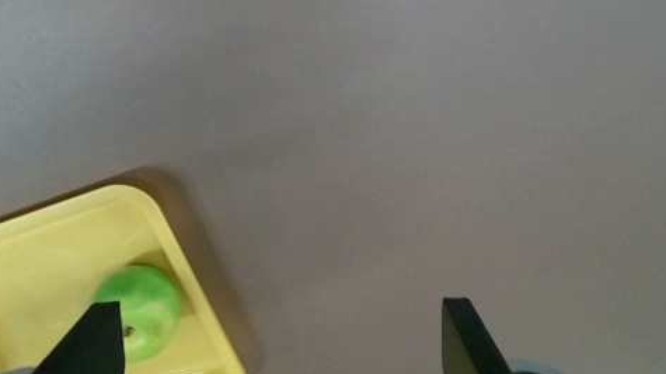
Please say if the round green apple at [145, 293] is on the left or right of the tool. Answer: Left
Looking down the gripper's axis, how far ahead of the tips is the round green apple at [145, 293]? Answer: 307 millimeters
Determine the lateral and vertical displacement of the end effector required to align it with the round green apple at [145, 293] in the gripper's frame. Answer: Left 142 millimeters; down 138 millimeters
